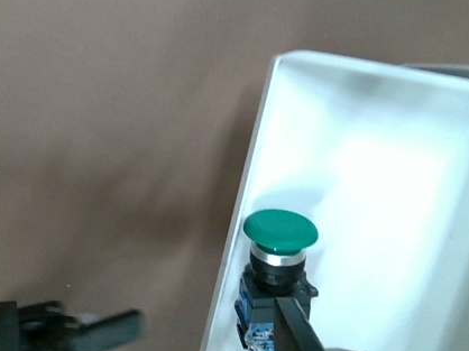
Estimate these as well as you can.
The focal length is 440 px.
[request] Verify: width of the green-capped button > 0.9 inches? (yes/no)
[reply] Yes
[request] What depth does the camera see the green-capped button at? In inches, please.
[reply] 8.8 inches
